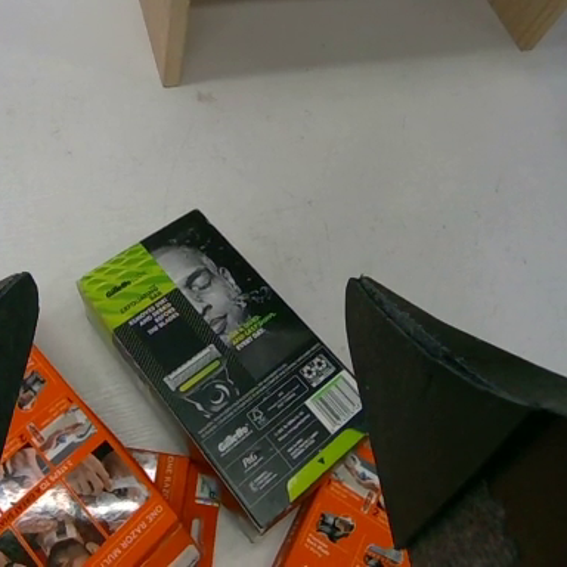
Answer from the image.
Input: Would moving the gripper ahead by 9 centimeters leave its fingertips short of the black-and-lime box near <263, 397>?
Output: No
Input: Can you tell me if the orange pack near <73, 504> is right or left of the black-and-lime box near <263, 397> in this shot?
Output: left
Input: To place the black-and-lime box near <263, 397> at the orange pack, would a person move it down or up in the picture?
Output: down
